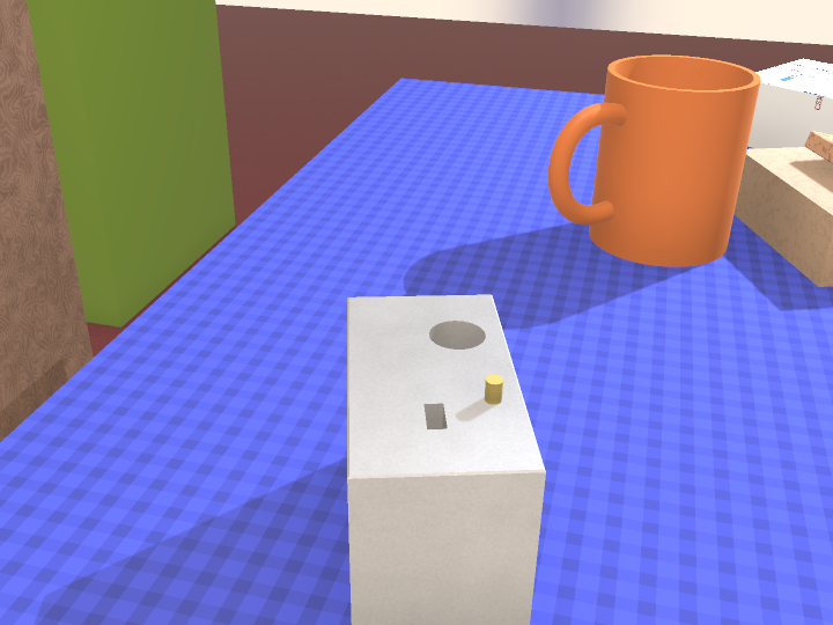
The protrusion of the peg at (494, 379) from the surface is 0.6 centimeters.
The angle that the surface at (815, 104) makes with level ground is 90°.
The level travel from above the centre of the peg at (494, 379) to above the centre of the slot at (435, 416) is 1.7 centimeters.
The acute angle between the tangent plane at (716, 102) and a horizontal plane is 90°.
